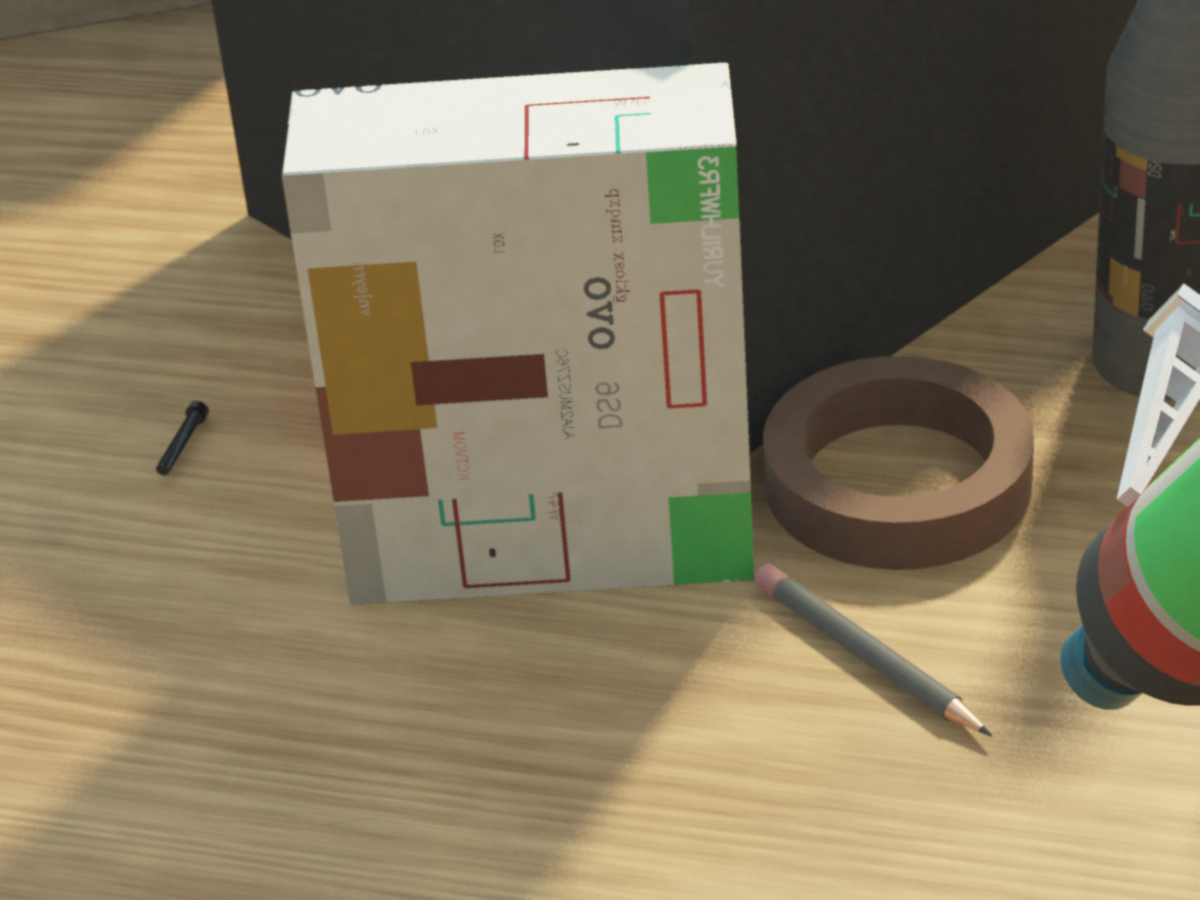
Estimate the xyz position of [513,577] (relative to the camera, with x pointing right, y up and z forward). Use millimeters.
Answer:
(-33, -49, 1105)

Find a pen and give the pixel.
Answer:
(867, 647)

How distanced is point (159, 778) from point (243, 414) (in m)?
0.217

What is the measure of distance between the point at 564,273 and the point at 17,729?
10.61 inches

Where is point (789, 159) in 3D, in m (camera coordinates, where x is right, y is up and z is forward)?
(0.073, 0.112, 1.107)

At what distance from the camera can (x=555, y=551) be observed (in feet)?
3.601

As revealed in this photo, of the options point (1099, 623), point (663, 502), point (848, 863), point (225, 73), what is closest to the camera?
point (1099, 623)

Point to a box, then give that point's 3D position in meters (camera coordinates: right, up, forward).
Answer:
(526, 330), at (-0.026, 0.043, 1.033)

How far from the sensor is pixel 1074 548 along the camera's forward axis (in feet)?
3.647

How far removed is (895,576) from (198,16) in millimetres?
570

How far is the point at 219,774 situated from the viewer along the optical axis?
104.4 cm

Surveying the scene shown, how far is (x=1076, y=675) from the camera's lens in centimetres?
93.6

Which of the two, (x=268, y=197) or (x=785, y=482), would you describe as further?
(x=268, y=197)

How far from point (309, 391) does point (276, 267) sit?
98 millimetres

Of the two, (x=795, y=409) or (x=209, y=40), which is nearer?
(x=795, y=409)

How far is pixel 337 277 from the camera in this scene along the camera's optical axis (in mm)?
1017

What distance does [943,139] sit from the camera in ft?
3.864

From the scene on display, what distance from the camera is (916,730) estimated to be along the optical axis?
1.038 meters

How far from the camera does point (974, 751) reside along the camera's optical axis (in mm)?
1028
